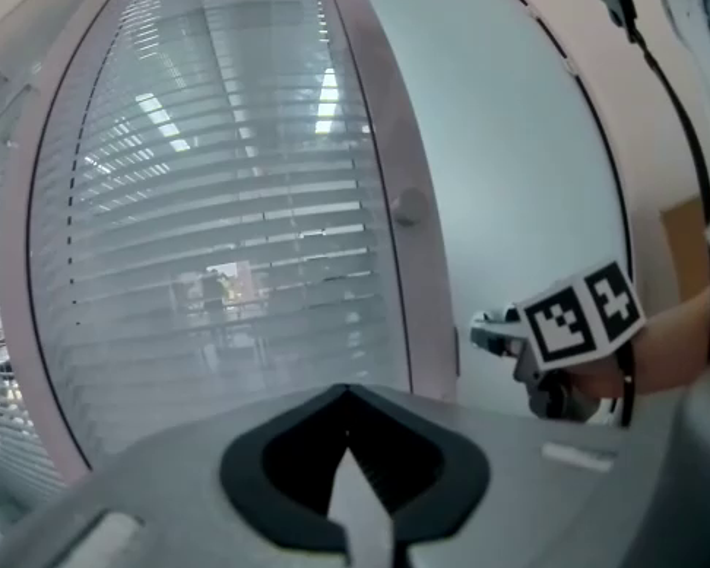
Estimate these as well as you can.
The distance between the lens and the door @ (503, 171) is 0.276 m.
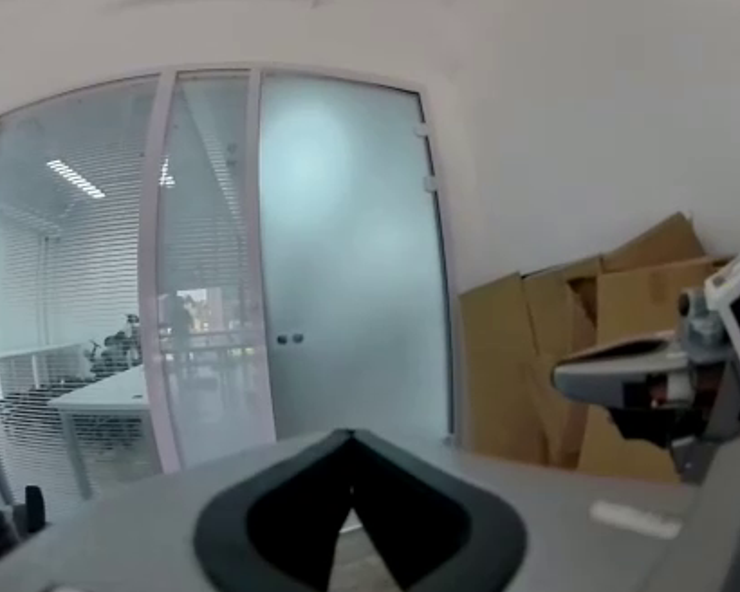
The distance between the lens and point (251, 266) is 0.980 m.
